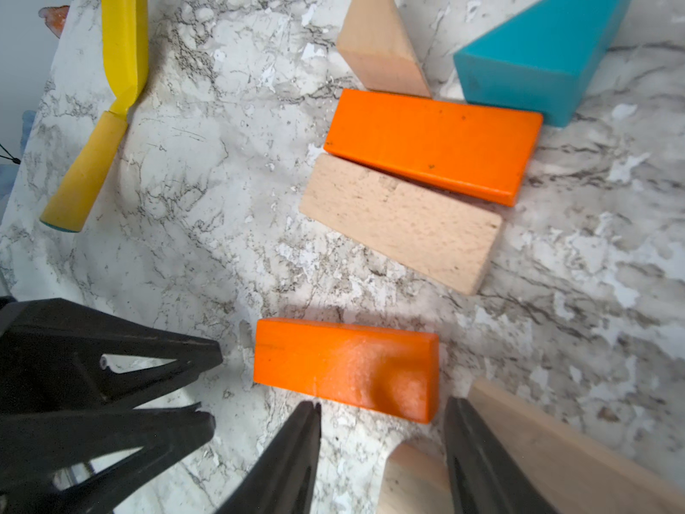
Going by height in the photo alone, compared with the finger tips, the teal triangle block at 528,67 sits higher.
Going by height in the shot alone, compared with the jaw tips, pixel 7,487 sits lower.
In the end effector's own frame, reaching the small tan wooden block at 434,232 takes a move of 2.2 cm to the right, 4.8 cm up and 3.6 cm forward.
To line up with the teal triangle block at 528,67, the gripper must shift right.
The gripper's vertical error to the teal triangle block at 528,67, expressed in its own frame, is 9.6 cm up.
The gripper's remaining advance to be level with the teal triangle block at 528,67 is 3.9 cm.
